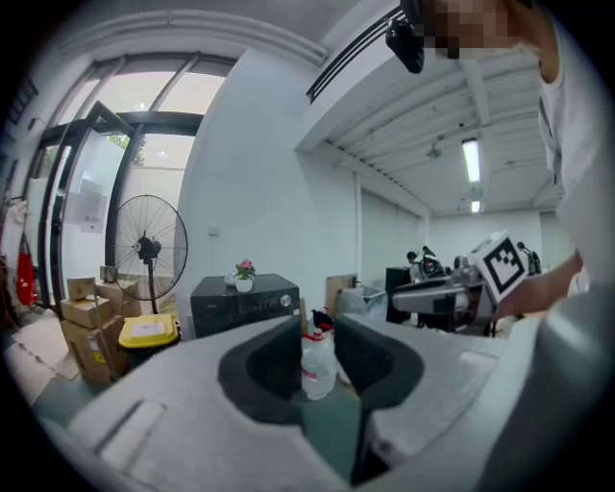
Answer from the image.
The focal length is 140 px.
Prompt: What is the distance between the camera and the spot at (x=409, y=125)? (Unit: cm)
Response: 124.0 cm

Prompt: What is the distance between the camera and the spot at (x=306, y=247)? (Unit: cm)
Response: 171.2 cm

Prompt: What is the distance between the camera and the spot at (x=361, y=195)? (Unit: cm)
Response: 252.0 cm

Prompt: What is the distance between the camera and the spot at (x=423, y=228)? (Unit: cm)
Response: 432.8 cm

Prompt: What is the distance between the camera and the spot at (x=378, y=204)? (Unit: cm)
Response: 282.3 cm

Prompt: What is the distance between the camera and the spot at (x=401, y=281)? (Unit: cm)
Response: 223.6 cm

